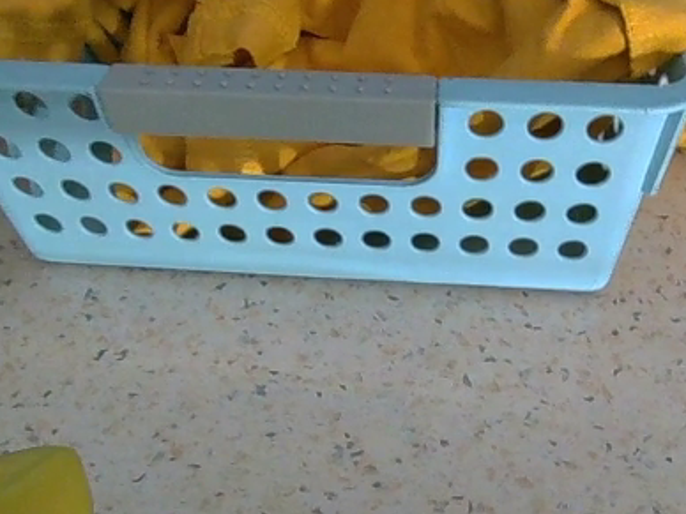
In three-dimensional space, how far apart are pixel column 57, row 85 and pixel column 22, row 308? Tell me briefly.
9.4 cm or so.
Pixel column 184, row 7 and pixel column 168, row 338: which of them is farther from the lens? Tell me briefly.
I'd go with pixel column 184, row 7.
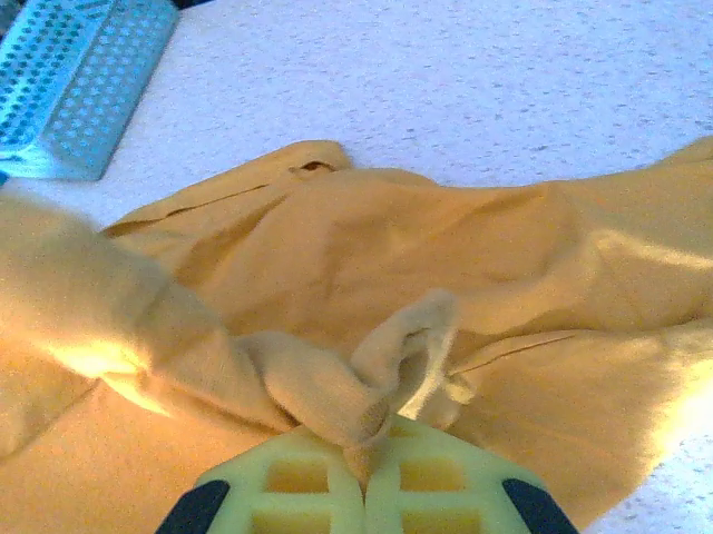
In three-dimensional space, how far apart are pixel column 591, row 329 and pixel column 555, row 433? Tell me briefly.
6.1 cm or so.
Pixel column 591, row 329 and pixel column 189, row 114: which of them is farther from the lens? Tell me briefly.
I'd go with pixel column 189, row 114.
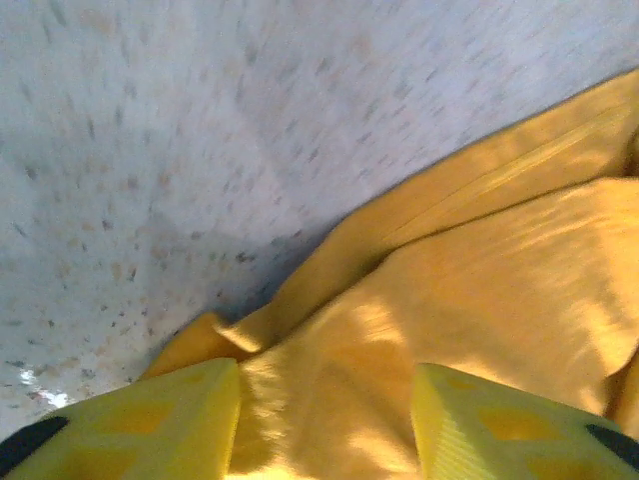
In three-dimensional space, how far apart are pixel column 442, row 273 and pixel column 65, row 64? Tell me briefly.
14.1 cm or so.
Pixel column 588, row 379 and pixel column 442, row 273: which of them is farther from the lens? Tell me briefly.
I'd go with pixel column 588, row 379.
